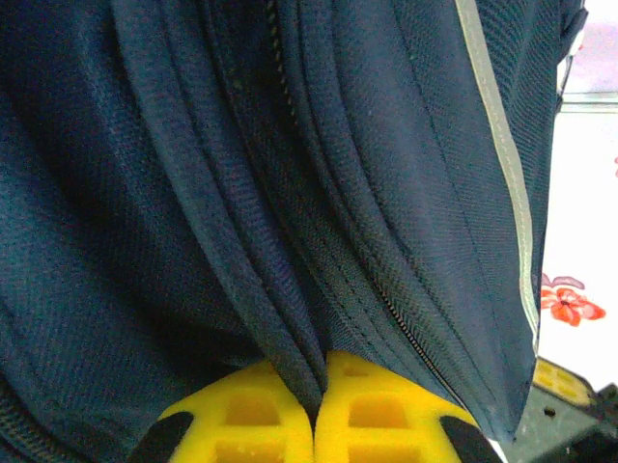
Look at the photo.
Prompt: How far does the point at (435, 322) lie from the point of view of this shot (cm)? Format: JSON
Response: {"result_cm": 9.0}

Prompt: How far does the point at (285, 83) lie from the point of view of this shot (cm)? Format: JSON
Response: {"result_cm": 6.3}

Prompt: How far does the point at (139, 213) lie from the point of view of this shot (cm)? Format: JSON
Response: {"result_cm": 6.5}

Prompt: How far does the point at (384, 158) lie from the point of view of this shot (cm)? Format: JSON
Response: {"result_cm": 7.1}

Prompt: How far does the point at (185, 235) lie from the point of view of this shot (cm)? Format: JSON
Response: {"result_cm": 6.9}

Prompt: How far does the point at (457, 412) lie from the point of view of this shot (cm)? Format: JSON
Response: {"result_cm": 6.4}

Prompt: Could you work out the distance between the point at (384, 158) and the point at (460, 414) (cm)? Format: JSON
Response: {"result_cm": 4.7}

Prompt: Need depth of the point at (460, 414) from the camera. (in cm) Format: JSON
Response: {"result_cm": 6.4}

